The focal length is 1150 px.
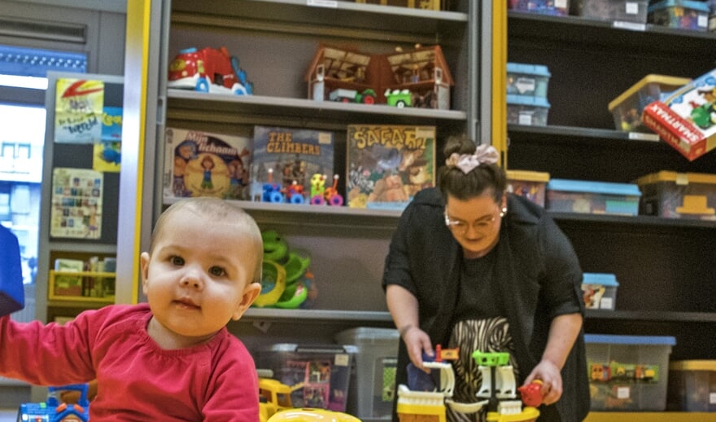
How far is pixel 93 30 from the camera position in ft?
28.1

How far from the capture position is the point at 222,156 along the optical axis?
416 centimetres

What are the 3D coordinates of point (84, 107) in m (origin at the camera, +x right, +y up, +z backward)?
(-1.51, 0.56, -6.39)

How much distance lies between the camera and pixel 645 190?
14.9 feet

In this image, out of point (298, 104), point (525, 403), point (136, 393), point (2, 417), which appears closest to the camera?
point (136, 393)

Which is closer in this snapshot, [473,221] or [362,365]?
[473,221]

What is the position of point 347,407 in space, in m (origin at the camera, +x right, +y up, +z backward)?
(-0.04, -0.68, -4.00)

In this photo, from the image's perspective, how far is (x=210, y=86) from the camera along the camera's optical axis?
13.1ft

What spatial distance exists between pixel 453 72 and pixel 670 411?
150cm

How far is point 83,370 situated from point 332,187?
2.71 metres

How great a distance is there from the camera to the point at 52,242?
19.9 ft

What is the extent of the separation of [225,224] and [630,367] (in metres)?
3.12

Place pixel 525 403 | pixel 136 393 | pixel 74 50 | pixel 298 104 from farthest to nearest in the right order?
1. pixel 74 50
2. pixel 298 104
3. pixel 525 403
4. pixel 136 393

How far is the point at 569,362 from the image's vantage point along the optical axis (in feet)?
11.4

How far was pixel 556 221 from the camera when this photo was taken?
4.24 metres

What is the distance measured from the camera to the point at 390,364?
13.0ft

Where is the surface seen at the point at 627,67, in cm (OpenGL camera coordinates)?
(110, 59, -474)

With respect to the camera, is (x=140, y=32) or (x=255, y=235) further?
(x=140, y=32)

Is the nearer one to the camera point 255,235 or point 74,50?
point 255,235

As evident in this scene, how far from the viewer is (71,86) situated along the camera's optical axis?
252 inches

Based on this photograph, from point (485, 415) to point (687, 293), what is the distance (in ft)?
5.95

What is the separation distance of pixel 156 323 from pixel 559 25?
3231mm

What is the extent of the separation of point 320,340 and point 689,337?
1526 millimetres
